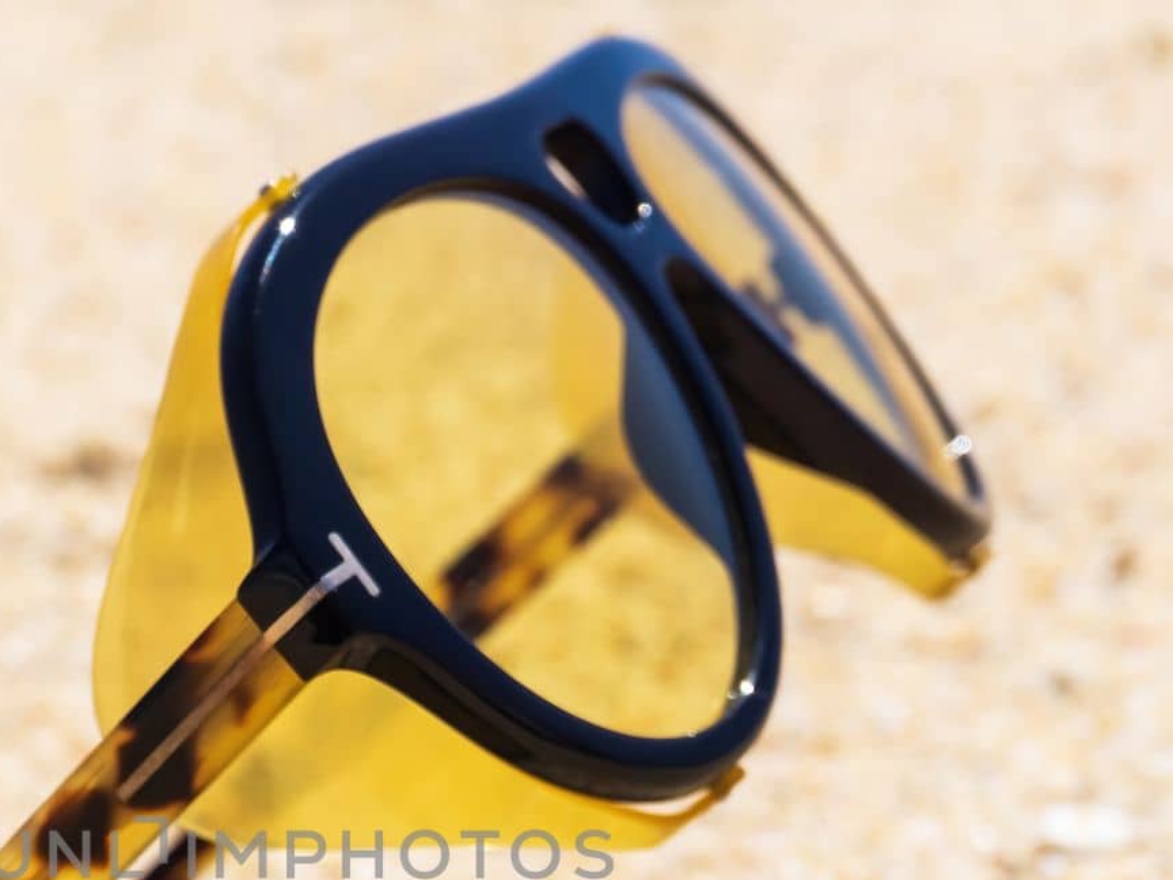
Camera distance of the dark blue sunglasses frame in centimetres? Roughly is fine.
around 26cm
